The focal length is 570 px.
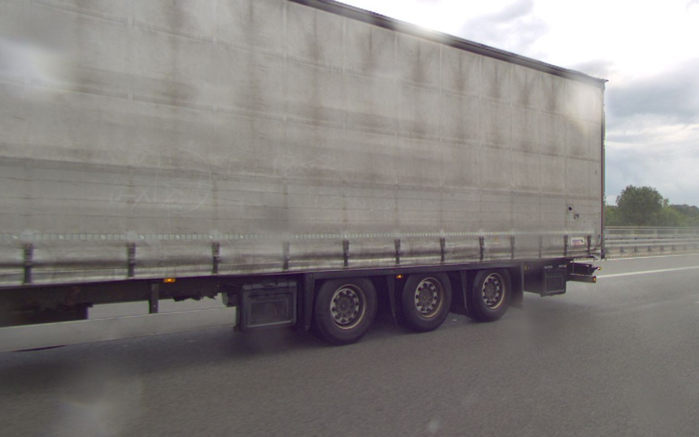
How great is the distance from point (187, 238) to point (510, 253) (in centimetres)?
480

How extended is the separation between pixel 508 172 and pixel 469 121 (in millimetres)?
1076

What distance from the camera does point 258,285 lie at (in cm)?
643

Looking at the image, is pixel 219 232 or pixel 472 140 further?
pixel 472 140

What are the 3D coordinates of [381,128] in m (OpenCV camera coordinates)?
(0.41, -1.08, 7.14)

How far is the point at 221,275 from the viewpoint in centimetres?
602

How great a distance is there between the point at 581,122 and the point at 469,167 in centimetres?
300

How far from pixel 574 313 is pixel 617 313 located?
73cm

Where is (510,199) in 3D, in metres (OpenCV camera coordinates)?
(2.46, -0.28, 8.53)

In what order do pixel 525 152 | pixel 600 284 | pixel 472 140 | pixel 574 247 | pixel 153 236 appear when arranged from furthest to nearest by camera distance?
pixel 600 284, pixel 574 247, pixel 525 152, pixel 472 140, pixel 153 236

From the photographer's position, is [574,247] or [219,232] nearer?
[219,232]

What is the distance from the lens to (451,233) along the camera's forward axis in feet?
25.7

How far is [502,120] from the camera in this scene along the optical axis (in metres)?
8.41

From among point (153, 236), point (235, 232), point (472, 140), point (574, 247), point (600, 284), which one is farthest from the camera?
point (600, 284)

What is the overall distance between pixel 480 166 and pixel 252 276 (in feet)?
11.8

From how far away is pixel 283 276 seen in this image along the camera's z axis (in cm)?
656

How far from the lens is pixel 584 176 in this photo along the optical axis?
9.64 m

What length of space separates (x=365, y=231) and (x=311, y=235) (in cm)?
74

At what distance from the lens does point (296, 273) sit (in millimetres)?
6816

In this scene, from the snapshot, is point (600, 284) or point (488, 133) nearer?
point (488, 133)

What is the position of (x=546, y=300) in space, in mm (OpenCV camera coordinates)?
(3464, 1397, 9798)

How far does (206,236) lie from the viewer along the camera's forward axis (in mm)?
5855

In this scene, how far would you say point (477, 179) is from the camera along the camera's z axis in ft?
26.3
